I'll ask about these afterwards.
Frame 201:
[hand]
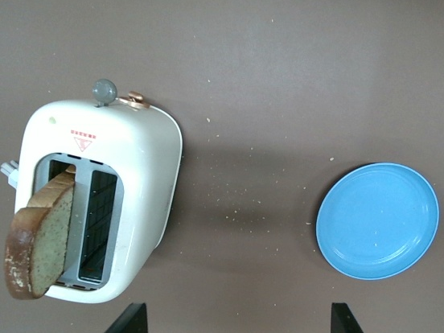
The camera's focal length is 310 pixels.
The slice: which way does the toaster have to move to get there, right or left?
Left.
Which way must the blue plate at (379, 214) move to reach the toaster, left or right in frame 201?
Left.
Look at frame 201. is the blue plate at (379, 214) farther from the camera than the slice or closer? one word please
Farther.
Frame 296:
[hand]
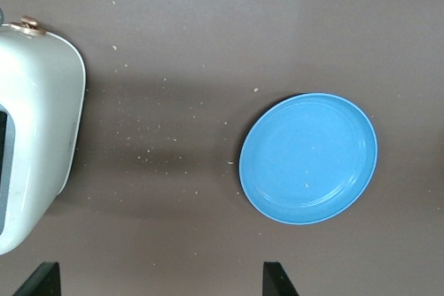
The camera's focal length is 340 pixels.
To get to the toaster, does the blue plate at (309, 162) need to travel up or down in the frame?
Up.
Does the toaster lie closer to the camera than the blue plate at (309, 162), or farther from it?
Closer.
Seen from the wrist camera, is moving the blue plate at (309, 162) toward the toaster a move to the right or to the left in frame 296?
Left.
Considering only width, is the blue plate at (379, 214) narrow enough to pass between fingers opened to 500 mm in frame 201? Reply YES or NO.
YES.
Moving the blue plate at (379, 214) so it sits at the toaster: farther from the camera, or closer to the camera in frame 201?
Closer.
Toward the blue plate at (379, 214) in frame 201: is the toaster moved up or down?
Down.
